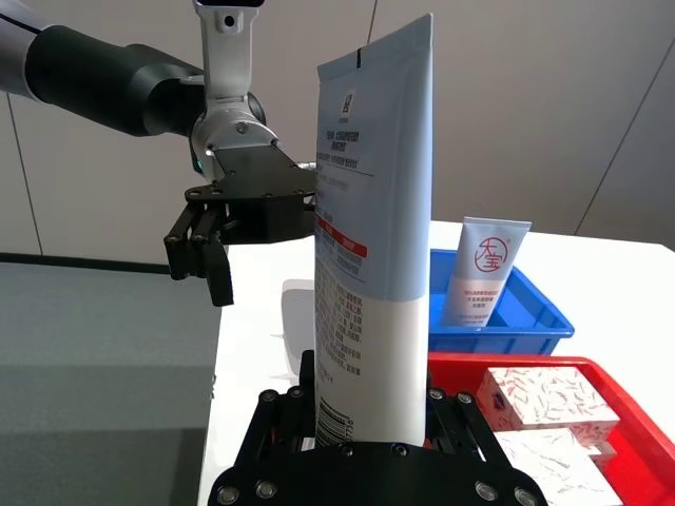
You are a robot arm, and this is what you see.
Which is the more faraway one, the point at column 578, row 130 or the point at column 428, row 46? the point at column 578, row 130
Give the depth of the tall pale-blue squeeze tube at column 374, row 211 relative to the camera. 4.6 in
For the point at column 560, row 160 and the point at column 278, row 280, whose distance to the camera is larger? the point at column 560, row 160
Distance, the point at column 428, row 46 to the tall pale-blue squeeze tube at column 374, row 211? 1.7 in
Please tell me whether the point at column 329, row 206 or the point at column 171, row 288 is farther from the camera. the point at column 171, row 288
Please give distance of the point at column 171, row 288 from the point at column 560, row 160. 58.9 in
How far back from the lens is the point at column 408, row 390? 5.1 in
